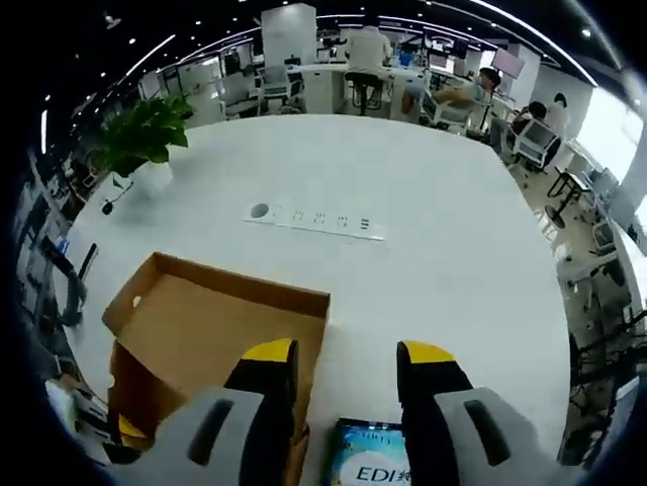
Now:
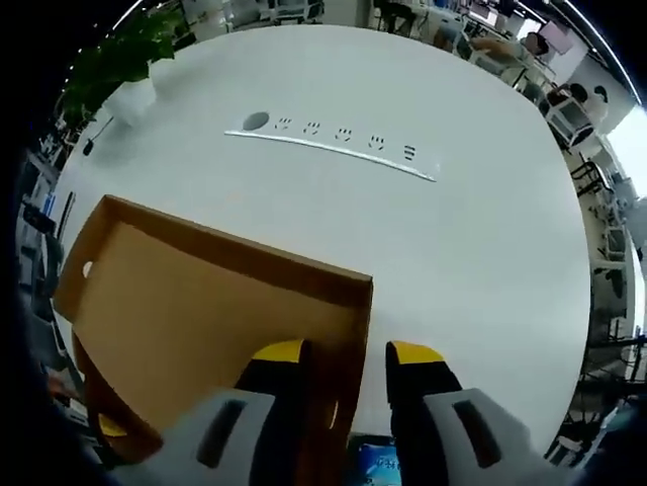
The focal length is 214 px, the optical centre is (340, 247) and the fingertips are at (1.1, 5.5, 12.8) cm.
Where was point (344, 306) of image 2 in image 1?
[320, 318]
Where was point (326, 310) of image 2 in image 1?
[311, 321]
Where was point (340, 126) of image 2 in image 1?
[317, 211]
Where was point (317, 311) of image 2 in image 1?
[305, 320]
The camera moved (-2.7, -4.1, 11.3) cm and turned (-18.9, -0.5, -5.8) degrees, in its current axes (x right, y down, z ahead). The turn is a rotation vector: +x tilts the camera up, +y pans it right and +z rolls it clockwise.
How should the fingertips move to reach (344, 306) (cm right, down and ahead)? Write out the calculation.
In image 1: (320, 318)
Lens distortion: small
With the camera's turn undone = (320, 318) rotated by (18.9, 0.5, 5.8) degrees = (320, 243)
Disparity in y = 243 - 306 = -63 px
Pixels from centre = 243 - 247 = -4 px
Depth = (focal length * move down - pixels from centre * move ahead) / disparity = (214 * (-4.1) - (-4) * 11.3) / (-63) = (-877.4 - (-45.2)) / (-63) = -832.2 / (-63) = 13.2 cm
Right of the camera = (x - centre x) * depth / focal length = (344 - 340) * 13.2 / 214 = 0.2 cm
Down from the camera = (y - centre y) * depth / focal length = (306 - 247) * 13.2 / 214 = 3.6 cm
Offset = (right, down, depth) - fingertips = (0.2, 3.6, 13.2) - (1.1, 5.5, 12.8) = (-0.9, -1.9, 0.4) cm
Would closing now pinch that exact spot? no
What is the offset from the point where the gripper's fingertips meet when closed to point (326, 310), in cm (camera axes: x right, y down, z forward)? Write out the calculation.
In image 1: (311, 321)
Lens distortion: small
With the camera's turn undone = (311, 321) rotated by (18.9, 0.5, 5.8) degrees = (311, 245)
Disparity in y = 245 - 310 = -65 px
Pixels from centre = 245 - 247 = -2 px
Depth = (focal length * move down - pixels from centre * move ahead) / disparity = (214 * (-4.1) - (-2) * 11.3) / (-65) = (-877.4 - (-22.6)) / (-65) = -854.8 / (-65) = 13.2 cm
Right of the camera ≈ -0.9 cm
Down from the camera ≈ 4.0 cm
Offset = (right, down, depth) - fingertips = (-0.9, 4.0, 13.2) - (1.1, 5.5, 12.8) = (-2.0, -1.5, 0.4) cm
Would closing now pinch that exact spot? maybe
